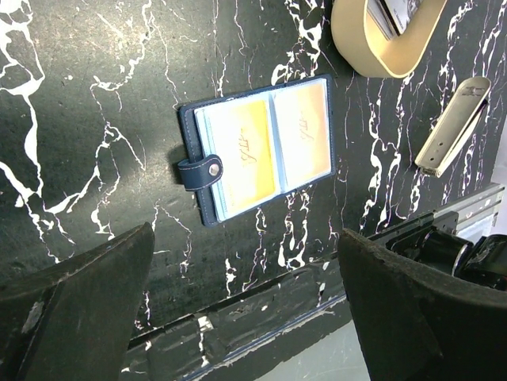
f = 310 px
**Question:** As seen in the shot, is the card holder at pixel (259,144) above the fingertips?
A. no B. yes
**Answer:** B

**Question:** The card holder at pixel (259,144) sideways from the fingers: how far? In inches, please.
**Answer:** 0.4 in right

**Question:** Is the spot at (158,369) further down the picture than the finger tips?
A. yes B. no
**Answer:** A

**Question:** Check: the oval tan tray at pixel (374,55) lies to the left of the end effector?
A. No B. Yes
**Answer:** A

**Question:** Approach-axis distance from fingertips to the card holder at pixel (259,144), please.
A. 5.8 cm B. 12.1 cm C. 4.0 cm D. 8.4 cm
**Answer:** B

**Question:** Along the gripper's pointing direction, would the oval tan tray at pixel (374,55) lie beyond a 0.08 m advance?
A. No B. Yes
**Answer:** B

